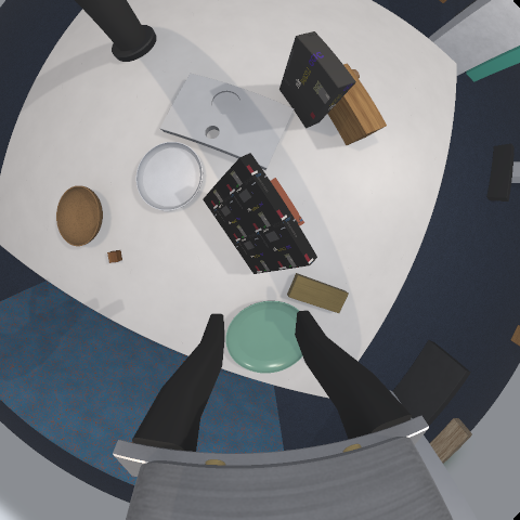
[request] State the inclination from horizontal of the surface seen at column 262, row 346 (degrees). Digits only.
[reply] 0
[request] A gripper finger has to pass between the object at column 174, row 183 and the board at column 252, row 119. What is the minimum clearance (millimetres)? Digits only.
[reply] 12
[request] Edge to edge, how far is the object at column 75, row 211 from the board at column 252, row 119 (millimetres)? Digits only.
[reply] 147
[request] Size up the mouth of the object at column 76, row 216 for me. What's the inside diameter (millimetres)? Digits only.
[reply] 99
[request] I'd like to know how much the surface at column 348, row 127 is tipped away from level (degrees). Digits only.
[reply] 90
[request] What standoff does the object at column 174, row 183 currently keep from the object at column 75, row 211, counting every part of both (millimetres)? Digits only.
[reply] 69
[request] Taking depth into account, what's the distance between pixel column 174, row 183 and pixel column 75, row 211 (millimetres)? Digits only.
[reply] 203
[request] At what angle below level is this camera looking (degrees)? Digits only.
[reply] 77
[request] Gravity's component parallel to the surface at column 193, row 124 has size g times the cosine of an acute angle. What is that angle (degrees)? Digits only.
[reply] 90
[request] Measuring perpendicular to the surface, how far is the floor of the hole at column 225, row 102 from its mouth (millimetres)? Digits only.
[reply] 5
